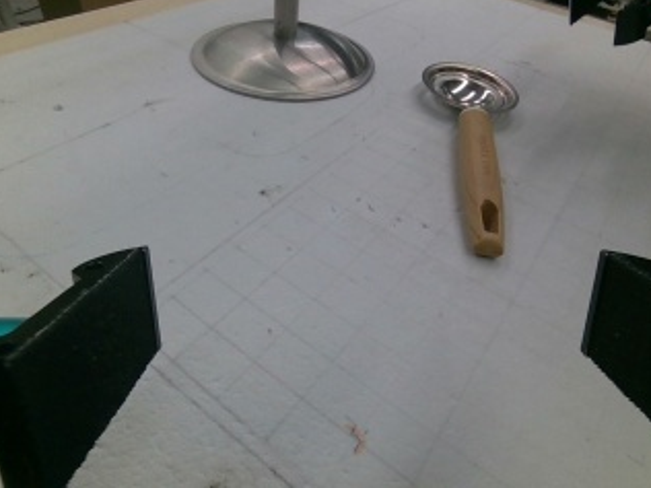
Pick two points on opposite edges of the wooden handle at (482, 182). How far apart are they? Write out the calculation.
True size ≈ 2.2 cm
Edge pixels: (459, 184), (499, 182)
Size in the image = sqrt((499 - 459)^2 + (184 - 182)^2) = 40 px
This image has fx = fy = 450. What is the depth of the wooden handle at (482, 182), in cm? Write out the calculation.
Depth = focal length * true size / size in the image = 450 * 2.2 / 40 = 24.8 cm
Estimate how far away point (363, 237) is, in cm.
23.3
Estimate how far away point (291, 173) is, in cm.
26.6
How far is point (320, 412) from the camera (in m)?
0.162
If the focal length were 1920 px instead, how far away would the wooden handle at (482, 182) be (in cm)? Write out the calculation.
Depth = focal length * true size / size in the image = 1920 * 2.2 / 40 = 105.6 cm
